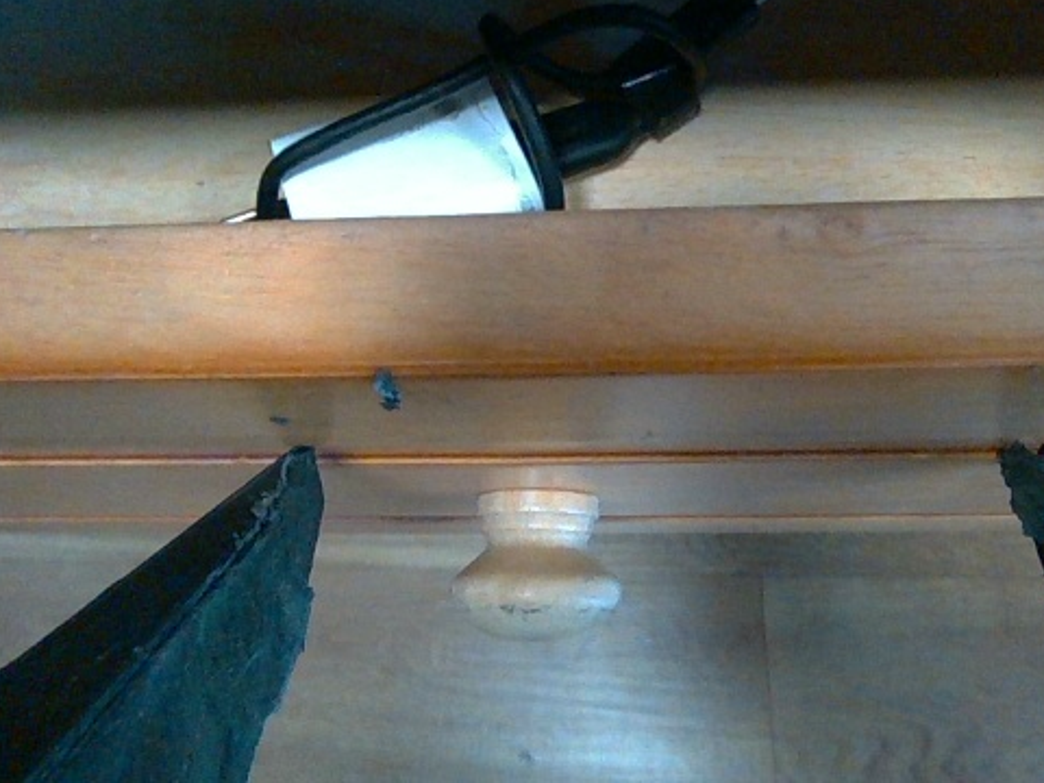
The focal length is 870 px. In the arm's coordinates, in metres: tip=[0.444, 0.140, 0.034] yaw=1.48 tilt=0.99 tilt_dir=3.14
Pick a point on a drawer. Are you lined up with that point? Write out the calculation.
Drawer: pixel (588, 281)
Spot straight below the gripper: (654, 465)
Offset right in the picture ~ -0.005 m
Offset up in the picture ~ 0.011 m
Picture right, in the arm's axes = (cos(yaw), sin(yaw)) = (cos(1.48), sin(1.48)) = (0.091, 0.996)
Picture up, in the arm's axes = (-sin(yaw), cos(yaw)) = (-0.996, 0.091)
Move = offset right * picture right + offset up * picture up = -0.005 * (0.091, 0.996) + 0.011 * (-0.996, 0.091) = (-0.011, -0.004) m
Goal = tip + move = (0.444, 0.140) + (-0.011, -0.004) = (0.433, 0.136) m
Length of the move = sqrt((-0.011)**2 + (-0.004)**2) = 0.012 m
Lined up (within 0.02 m)? 0.012 < 0.02, so yes
